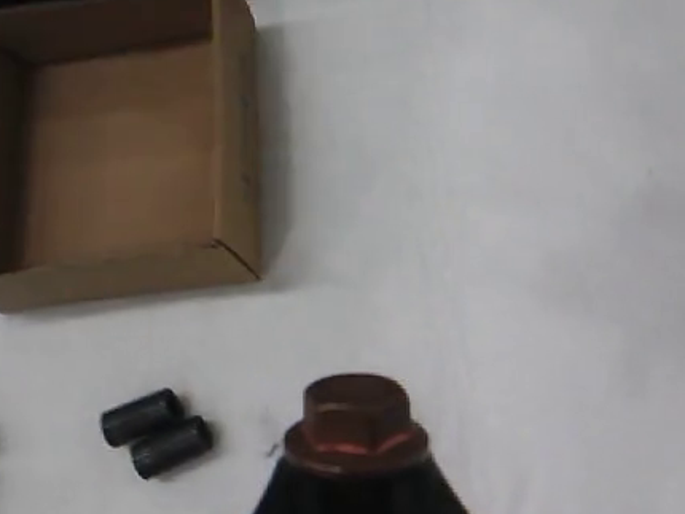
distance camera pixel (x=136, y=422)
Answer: Somewhere near 351 millimetres.
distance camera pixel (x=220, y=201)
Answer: Somewhere near 339 millimetres.
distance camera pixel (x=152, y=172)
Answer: Somewhere near 405 millimetres.
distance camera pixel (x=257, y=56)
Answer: Somewhere near 420 millimetres.
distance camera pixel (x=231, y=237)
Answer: Somewhere near 345 millimetres.
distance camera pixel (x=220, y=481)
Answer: Somewhere near 354 millimetres.
